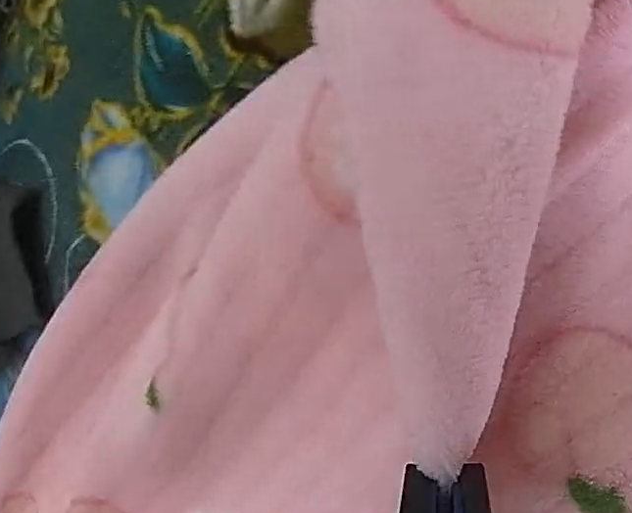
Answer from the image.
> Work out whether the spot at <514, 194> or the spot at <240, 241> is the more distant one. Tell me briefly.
The spot at <240, 241>, it's more distant.
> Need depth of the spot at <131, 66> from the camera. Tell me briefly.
About 25.1 cm.
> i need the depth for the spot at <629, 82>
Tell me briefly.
It's about 11.7 cm away.
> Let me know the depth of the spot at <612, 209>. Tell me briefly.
Maybe 12.2 cm.
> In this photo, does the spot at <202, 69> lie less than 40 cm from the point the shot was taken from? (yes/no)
Yes.
